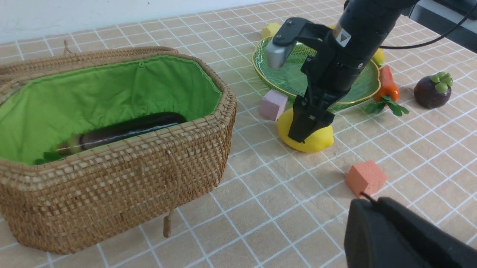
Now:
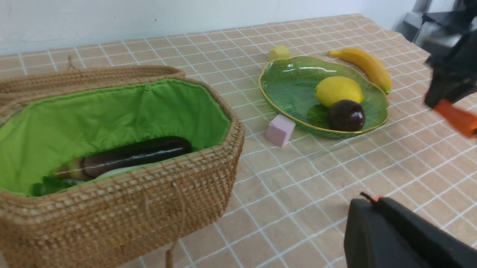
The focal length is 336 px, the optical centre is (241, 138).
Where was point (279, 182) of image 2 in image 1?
[273, 153]
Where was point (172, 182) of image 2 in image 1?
[167, 150]
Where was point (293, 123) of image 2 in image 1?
[286, 97]
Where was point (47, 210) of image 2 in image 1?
[48, 177]
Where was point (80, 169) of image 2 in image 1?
[79, 145]
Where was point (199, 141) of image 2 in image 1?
[194, 115]
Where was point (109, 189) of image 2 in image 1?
[107, 157]
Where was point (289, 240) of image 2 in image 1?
[283, 205]
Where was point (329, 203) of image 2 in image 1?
[322, 171]
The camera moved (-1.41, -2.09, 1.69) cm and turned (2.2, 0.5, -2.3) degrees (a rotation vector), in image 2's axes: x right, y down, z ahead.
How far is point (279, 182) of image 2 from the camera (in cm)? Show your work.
In image 1: (273, 153)
Lens distortion: small
Corrected for the turn = (273, 153) rotated by (-2.2, -0.5, 2.3) degrees = (269, 167)
Disparity in y = 167 - 182 = -15 px
Pixels from centre = 167 - 138 = 29 px
Depth = (focal length * move down - pixels from centre * move ahead) / disparity = (336 * (-2.09) - 29 * 1.69) / (-15) = (-702.24 - 49.01) / (-15) = -751.25 / (-15) = 50.1 cm
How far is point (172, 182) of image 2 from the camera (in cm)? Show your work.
In image 1: (167, 150)
Lens distortion: small
Corrected for the turn = (167, 150) rotated by (-2.2, -0.5, 2.3) degrees = (163, 160)
Disparity in y = 160 - 182 = -22 px
Pixels from centre = 160 - 138 = 22 px
Depth = (focal length * move down - pixels from centre * move ahead) / disparity = (336 * (-2.09) - 22 * 1.69) / (-22) = (-702.24 - 37.18) / (-22) = -739.42 / (-22) = 33.6 cm
